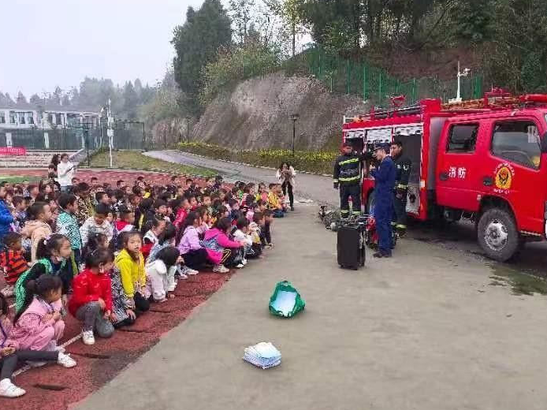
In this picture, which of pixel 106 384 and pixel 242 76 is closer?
pixel 106 384

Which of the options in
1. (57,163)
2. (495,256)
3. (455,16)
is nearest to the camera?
(495,256)

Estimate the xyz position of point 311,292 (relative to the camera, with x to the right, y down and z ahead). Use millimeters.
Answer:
(545, 1240, 6603)

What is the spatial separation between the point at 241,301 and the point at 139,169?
967 inches

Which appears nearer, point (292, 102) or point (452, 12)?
point (452, 12)

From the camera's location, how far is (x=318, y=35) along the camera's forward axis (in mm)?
38038

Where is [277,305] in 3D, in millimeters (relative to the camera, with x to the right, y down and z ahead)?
(44, 1235, 5705)

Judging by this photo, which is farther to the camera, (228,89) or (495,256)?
(228,89)

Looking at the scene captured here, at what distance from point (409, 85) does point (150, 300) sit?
27820mm

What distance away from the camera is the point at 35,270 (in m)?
5.06

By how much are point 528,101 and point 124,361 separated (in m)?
7.39

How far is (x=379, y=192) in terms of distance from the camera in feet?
27.1

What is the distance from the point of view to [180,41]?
6069 cm

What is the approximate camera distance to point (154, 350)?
4.81 m

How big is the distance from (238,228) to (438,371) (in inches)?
180

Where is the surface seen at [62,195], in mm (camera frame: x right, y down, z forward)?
(-3015, -139, 6733)

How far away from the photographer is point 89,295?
5.13 meters

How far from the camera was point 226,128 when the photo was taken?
4623 centimetres

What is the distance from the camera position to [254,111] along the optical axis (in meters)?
42.6

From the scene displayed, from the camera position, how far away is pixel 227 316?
5.72 m

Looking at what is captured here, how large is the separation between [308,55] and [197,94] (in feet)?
84.9

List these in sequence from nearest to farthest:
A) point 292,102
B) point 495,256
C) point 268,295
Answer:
point 268,295 → point 495,256 → point 292,102

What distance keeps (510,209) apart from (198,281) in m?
5.20
